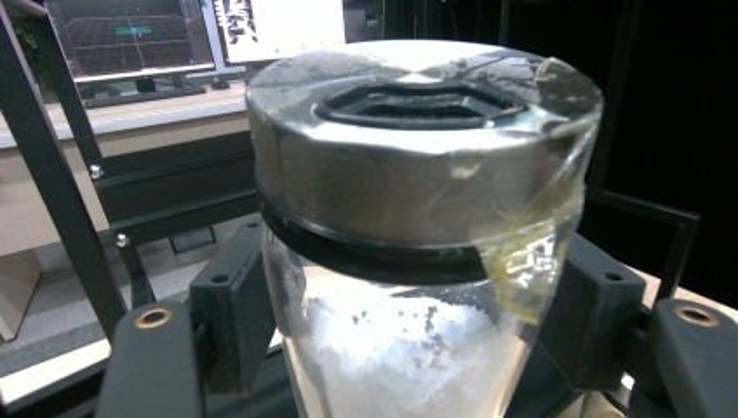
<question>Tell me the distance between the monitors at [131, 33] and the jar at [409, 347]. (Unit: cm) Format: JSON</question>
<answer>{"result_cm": 206.0}</answer>
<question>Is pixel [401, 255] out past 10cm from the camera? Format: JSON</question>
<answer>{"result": false}</answer>
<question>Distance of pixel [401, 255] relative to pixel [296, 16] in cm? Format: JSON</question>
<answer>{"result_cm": 217.6}</answer>
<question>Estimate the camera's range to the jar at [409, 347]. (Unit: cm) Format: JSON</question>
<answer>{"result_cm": 6.5}</answer>
